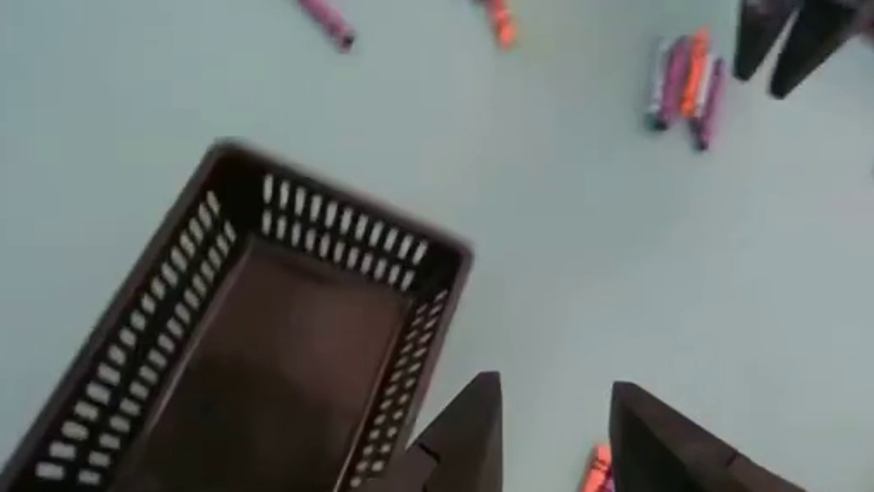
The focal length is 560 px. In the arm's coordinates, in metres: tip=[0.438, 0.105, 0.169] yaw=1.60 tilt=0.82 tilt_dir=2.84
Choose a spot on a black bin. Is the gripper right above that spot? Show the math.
Black bin: pixel (229, 362)
Spot straight below the gripper: (412, 488)
Gap right in the image ≈ -0.086 m
Gap up in the image ≈ 0.050 m
Image right, in the arm's axes = (cos(yaw), sin(yaw)) = (cos(1.60), sin(1.60)) = (-0.029, 1.000)
Image up, in the arm's axes = (-sin(yaw), cos(yaw)) = (-1.000, -0.029)
Move = gap right × image right + gap up × image up = -0.086 × (-0.029, 1.000) + 0.050 × (-1.000, -0.029) = (-0.048, -0.087) m
New position = tip + move = (0.438, 0.105) + (-0.048, -0.087) = (0.390, 0.018) m
Distance to move = √((-0.048)² + (-0.087)²) = 0.099 m
Lined up (within 0.02 m)? 0.099 ≥ 0.02, so no
